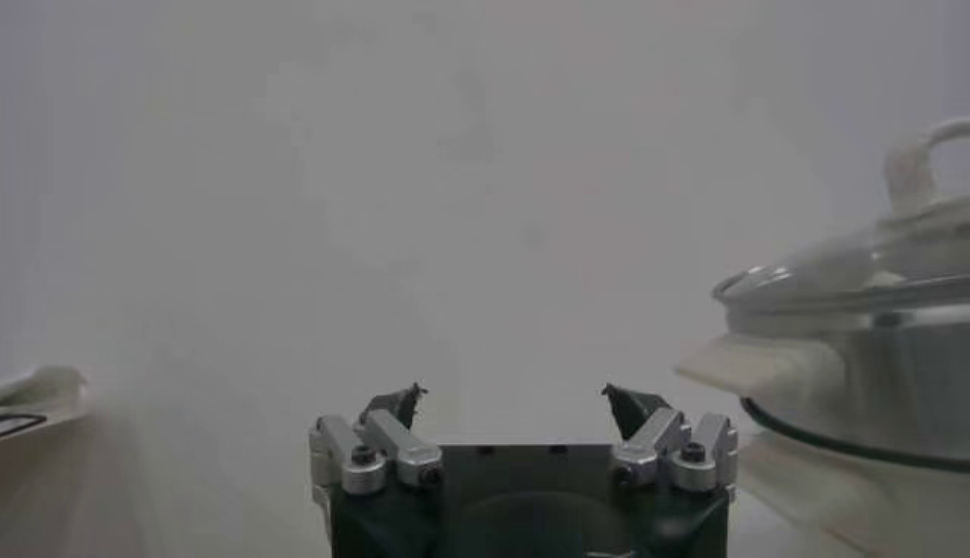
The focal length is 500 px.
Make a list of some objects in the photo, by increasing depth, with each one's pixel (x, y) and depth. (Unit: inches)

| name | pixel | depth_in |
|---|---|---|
| silver steamer pot | [858, 343] | 8.2 |
| white plastic object | [743, 366] | 9.6 |

